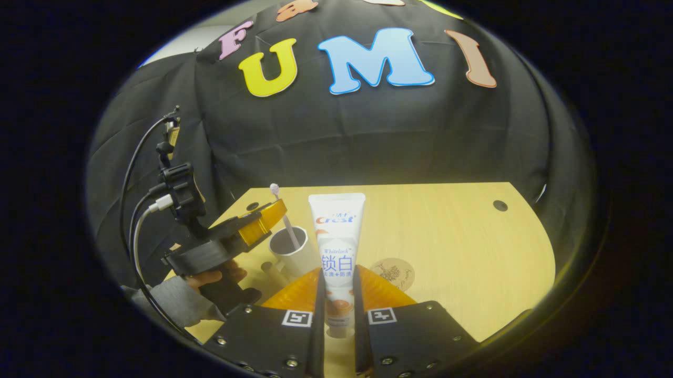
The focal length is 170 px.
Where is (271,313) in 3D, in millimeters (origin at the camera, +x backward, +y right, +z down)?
(-61, -34, 70)

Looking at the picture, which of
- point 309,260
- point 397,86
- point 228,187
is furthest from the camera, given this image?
point 228,187

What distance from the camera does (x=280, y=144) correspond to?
27.28 inches

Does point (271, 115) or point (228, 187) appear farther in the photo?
point (228, 187)

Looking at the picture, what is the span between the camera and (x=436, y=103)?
39.9 cm

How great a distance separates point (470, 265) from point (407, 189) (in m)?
0.361

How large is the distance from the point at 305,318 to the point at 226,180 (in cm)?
111.0

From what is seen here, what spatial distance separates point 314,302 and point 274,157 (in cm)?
76.1

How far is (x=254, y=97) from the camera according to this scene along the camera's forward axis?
586mm

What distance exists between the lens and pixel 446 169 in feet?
1.691

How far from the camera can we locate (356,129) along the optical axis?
22.24 inches

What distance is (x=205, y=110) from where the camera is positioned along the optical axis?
662 millimetres

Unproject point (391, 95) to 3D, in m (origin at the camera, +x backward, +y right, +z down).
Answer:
(-0.446, 0.179, -0.362)

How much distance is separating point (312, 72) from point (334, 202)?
0.651 m

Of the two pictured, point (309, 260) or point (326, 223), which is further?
point (309, 260)

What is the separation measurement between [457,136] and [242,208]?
0.861m

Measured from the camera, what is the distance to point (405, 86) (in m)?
0.406

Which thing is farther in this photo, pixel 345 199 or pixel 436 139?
pixel 436 139

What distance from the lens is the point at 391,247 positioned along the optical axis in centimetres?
33.9

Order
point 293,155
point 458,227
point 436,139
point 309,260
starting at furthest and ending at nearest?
point 293,155 → point 436,139 → point 458,227 → point 309,260

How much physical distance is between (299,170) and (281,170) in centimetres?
9.7

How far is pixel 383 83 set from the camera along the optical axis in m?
0.428

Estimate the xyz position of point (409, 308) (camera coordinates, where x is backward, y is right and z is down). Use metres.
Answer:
(-0.062, 0.038, 0.068)
